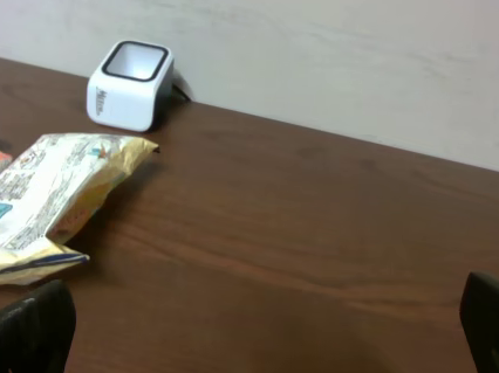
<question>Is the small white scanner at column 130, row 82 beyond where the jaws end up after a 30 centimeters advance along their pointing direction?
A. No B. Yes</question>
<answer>B. Yes</answer>
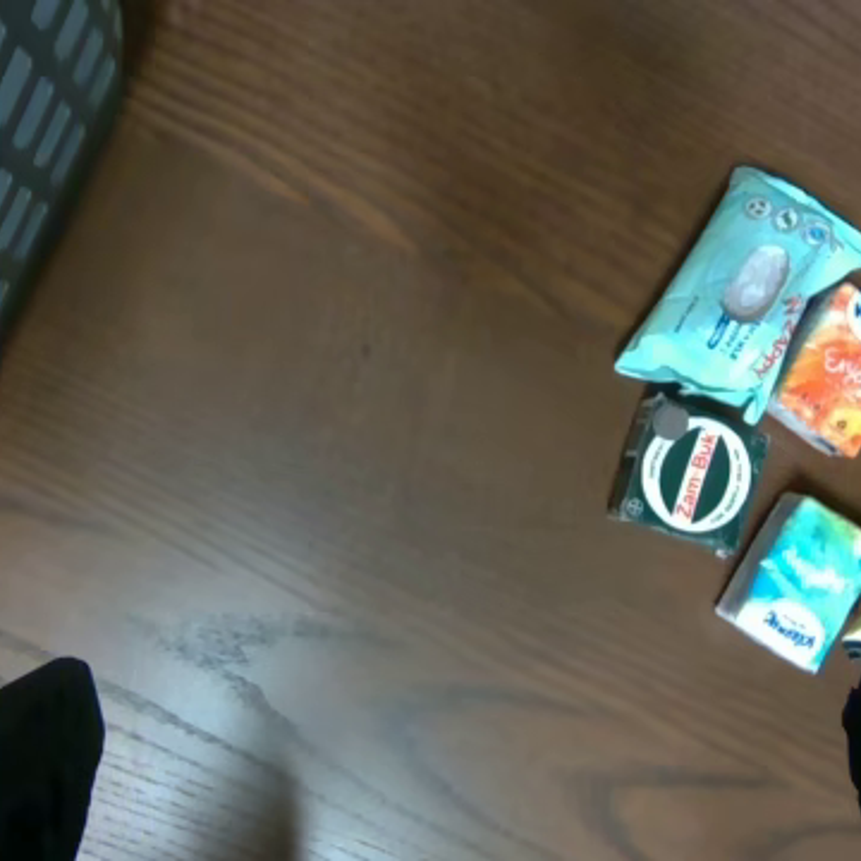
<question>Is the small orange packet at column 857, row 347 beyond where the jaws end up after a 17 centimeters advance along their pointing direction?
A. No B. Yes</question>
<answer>B. Yes</answer>
